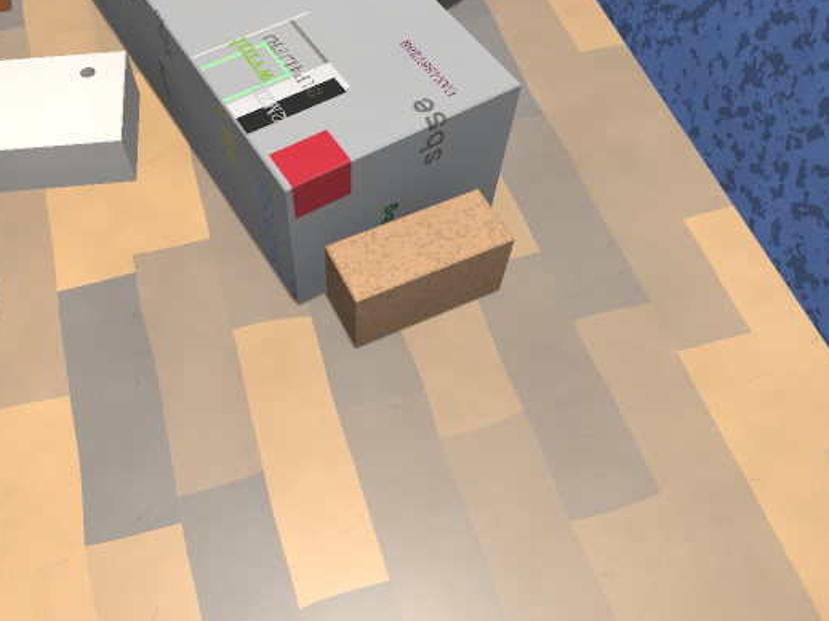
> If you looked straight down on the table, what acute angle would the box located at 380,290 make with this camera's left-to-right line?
About 28°
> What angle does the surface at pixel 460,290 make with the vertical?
About 0°
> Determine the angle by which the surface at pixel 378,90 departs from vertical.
About 90°
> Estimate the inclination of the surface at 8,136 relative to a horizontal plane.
About 0°
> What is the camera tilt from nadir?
About 33°
